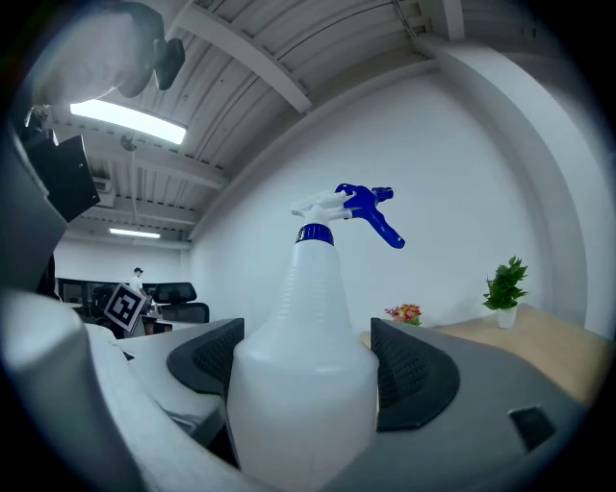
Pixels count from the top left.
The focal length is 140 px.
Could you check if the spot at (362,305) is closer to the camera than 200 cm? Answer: yes
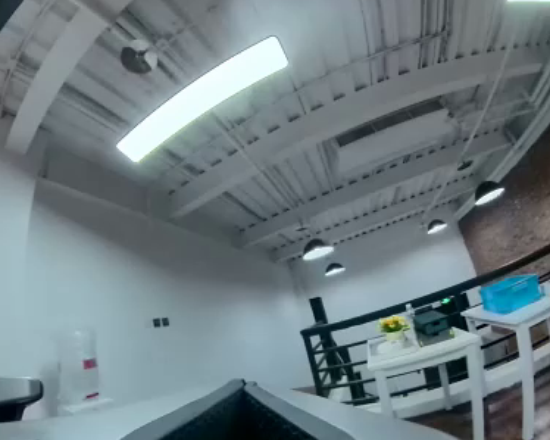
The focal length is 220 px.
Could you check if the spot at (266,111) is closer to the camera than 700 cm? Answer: yes
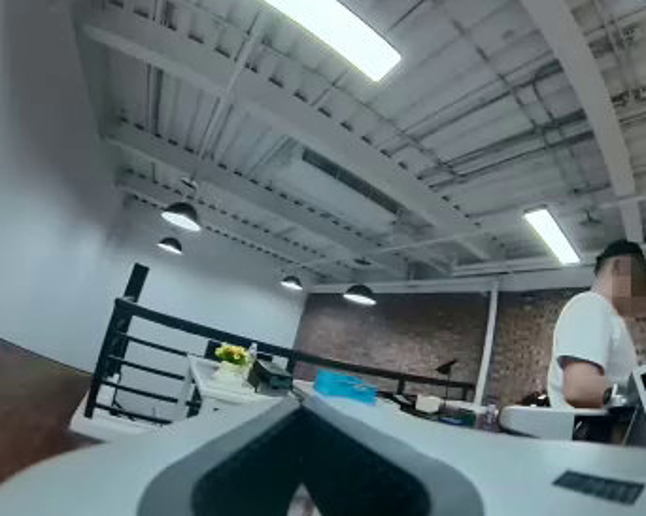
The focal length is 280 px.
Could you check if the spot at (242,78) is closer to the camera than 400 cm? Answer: yes
